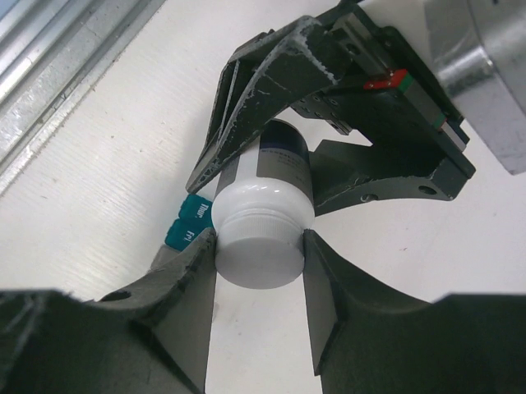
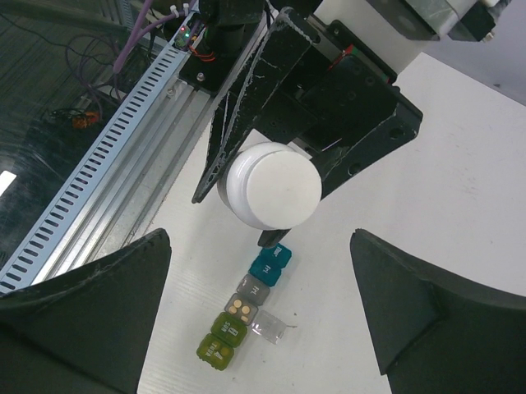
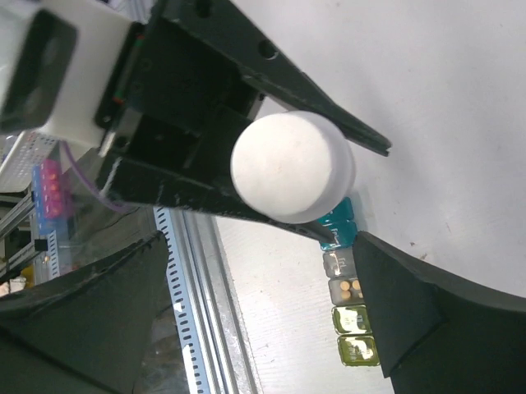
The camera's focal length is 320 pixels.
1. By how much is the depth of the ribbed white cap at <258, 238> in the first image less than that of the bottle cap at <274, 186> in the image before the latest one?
1.1 inches
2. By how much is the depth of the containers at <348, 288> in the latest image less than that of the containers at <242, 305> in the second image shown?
3.1 inches
